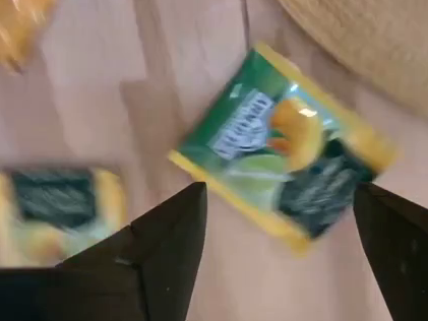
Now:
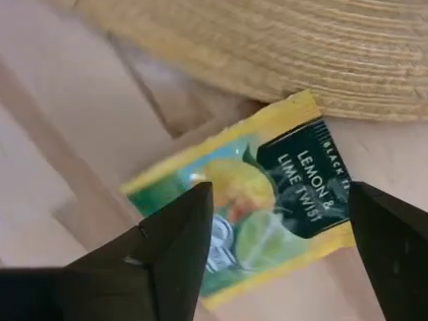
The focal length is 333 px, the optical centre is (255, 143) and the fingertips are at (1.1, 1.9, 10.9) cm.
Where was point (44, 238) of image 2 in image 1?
[103, 106]
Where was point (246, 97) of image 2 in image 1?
[322, 48]
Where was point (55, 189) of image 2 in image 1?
[133, 65]
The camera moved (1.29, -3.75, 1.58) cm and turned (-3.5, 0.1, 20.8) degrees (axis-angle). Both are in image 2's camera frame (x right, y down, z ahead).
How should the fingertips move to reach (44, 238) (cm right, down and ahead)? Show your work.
Match in image 1: (103, 106)
Lens distortion: small
Corrected for the turn = (103, 106) rotated by (3.5, -0.1, -20.8) degrees = (95, 143)
Disparity in y = 143 − 238 = -95 px
Pixels from centre = 143 − 143 = 0 px
Depth = (focal length × move down − pixels from centre × move ahead) ÷ disparity = (333 × (-3.75) − 0 × 1.58) ÷ (-95) = (-1248.75 − 0) ÷ (-95) = -1248.75 ÷ (-95) = 13.1 cm
Right of the camera = (x − centre x) × depth ÷ focal length = (44 − 255) × 13.1 ÷ 333 = -8.3 cm
Down from the camera = (y − centre y) × depth ÷ focal length = (238 − 143) × 13.1 ÷ 333 = 3.7 cm
From the fingertips = (right, down, depth) − fingertips = (-8.3, 3.7, 13.1) − (1.1, 1.9, 10.9) = (-9.4, 1.8, 2.2) cm
Between the fingers? no
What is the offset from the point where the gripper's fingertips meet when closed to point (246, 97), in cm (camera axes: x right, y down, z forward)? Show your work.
Match in image 1: (322, 48)
Lens distortion: small
Corrected for the turn = (322, 48) rotated by (3.5, -0.1, -20.8) degrees = (280, 8)
Disparity in y = 8 − 97 = -89 px
Pixels from centre = 8 − 143 = -135 px
Depth = (focal length × move down − pixels from centre × move ahead) ÷ disparity = (333 × (-3.75) − (-135) × 1.58) ÷ (-89) = (-1248.75 − (-213.3)) ÷ (-89) = -1035.45 ÷ (-89) = 11.6 cm
Right of the camera = (x − centre x) × depth ÷ focal length = (246 − 255) × 11.6 ÷ 333 = -0.3 cm
Down from the camera = (y − centre y) × depth ÷ focal length = (97 − 143) × 11.6 ÷ 333 = -1.6 cm
From the fingertips = (right, down, depth) − fingertips = (-0.3, -1.6, 11.6) − (1.1, 1.9, 10.9) = (-1.4, -3.5, 0.7) cm
Between the fingers? no
